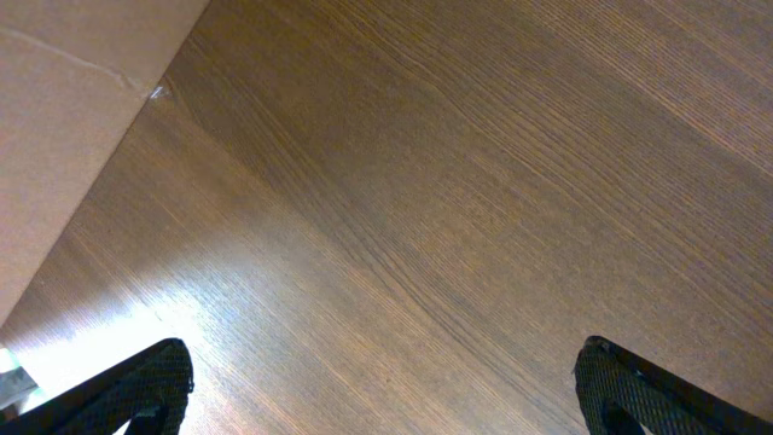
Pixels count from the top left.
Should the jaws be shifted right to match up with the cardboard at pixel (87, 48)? No
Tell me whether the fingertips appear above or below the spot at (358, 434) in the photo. Above
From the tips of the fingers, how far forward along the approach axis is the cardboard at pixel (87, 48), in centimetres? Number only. 32.2
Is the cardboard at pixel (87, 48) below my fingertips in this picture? No
